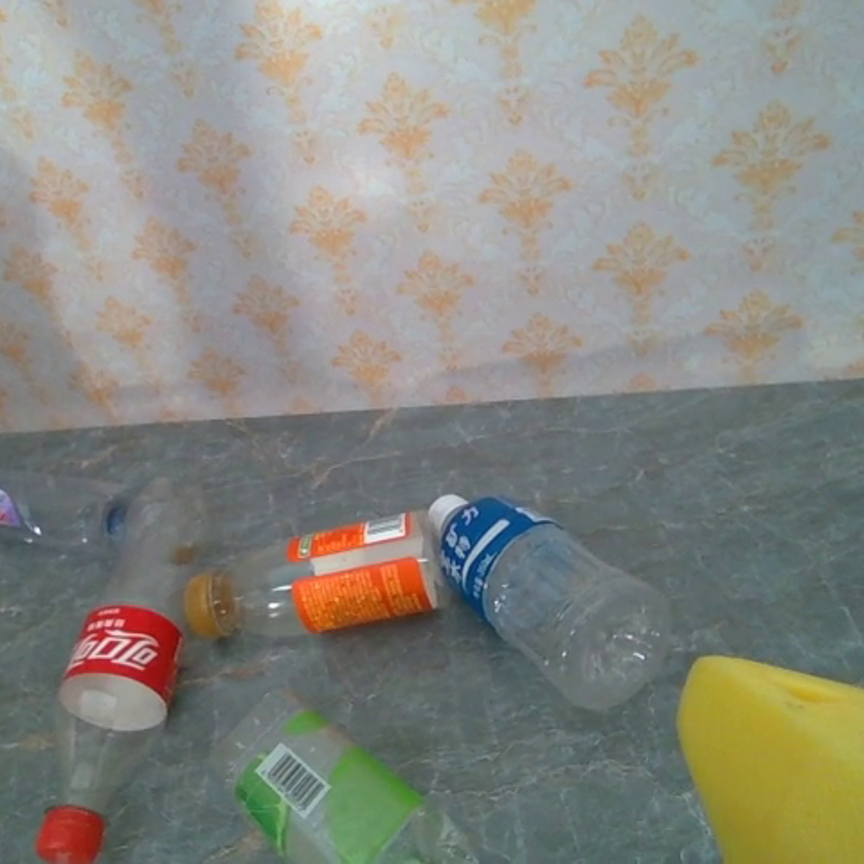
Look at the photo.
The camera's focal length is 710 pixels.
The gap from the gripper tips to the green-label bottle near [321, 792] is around 241 millimeters.
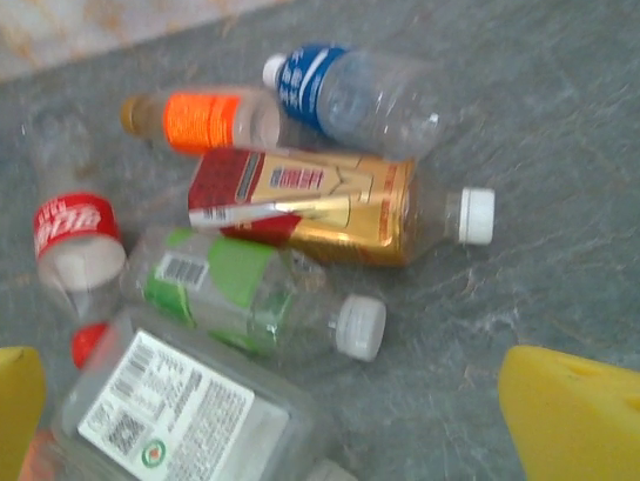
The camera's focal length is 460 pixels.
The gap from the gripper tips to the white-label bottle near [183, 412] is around 166 millimeters.
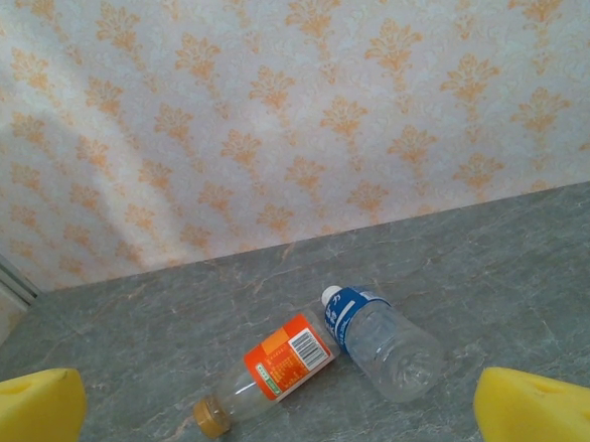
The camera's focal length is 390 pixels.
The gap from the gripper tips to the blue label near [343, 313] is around 303 millimeters.
